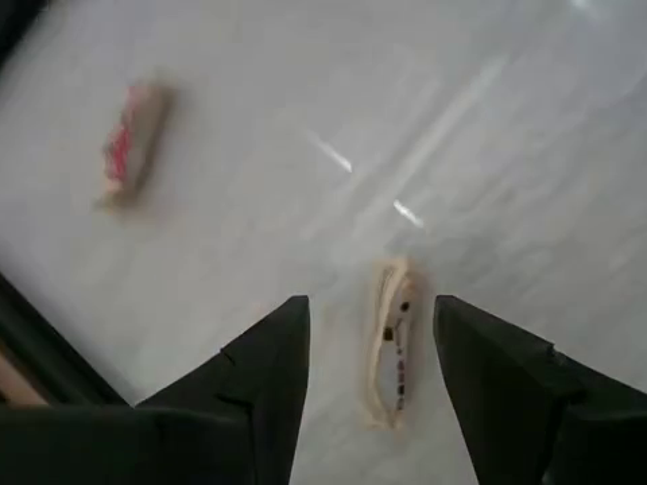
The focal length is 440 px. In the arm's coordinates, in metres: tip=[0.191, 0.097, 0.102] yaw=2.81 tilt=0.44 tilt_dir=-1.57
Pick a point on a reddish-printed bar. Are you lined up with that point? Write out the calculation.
Reddish-printed bar: pixel (135, 146)
Spot straight below the gripper: (386, 300)
Gap right in the picture ~ -0.127 m
Gap up in the picture ~ 0.079 m
Picture right, in the arm's axes = (cos(yaw), sin(yaw)) = (cos(2.81), sin(2.81)) = (-0.946, 0.326)
Picture up, in the arm's axes = (-sin(yaw), cos(yaw)) = (-0.326, -0.946)
Move = gap right * picture right + gap up * picture up = -0.127 * (-0.946, 0.326) + 0.079 * (-0.326, -0.946) = (0.094, -0.116) m
Goal = tip + move = (0.191, 0.097) + (0.094, -0.116) = (0.285, -0.019) m
Length of the move = sqrt(0.094**2 + (-0.116)**2) = 0.149 m
Lined up (within 0.02 m)? 0.149 >= 0.02, so no
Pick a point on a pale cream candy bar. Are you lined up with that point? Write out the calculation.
Pale cream candy bar: pixel (392, 342)
Spot straight below the gripper: (386, 300)
Gap right in the picture ~ 0.002 m
Gap up in the picture ~ -0.019 m
Picture right, in the arm's axes = (cos(yaw), sin(yaw)) = (cos(2.81), sin(2.81)) = (-0.946, 0.326)
Picture up, in the arm's axes = (-sin(yaw), cos(yaw)) = (-0.326, -0.946)
Move = gap right * picture right + gap up * picture up = 0.002 * (-0.946, 0.326) + (-0.019) * (-0.326, -0.946) = (0.004, 0.019) m
Goal = tip + move = (0.191, 0.097) + (0.004, 0.019) = (0.195, 0.116) m
Length of the move = sqrt(0.004**2 + 0.019**2) = 0.019 m
Lined up (within 0.02 m)? 0.019 < 0.02, so yes
